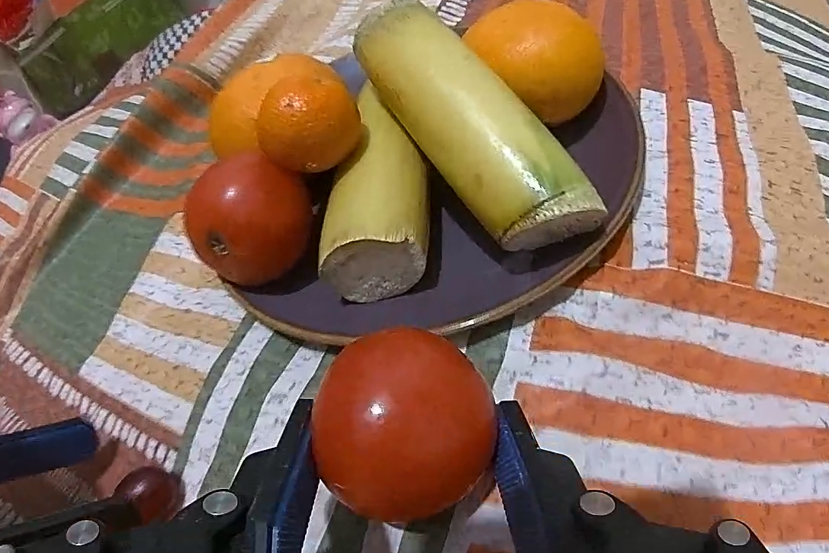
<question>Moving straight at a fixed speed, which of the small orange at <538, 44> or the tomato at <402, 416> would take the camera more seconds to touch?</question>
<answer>The small orange</answer>
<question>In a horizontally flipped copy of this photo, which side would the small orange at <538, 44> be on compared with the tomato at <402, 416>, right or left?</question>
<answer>Left</answer>
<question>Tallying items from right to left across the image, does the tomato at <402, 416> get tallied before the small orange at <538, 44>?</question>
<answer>No</answer>
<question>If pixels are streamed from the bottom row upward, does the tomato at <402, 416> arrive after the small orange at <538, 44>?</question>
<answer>No</answer>
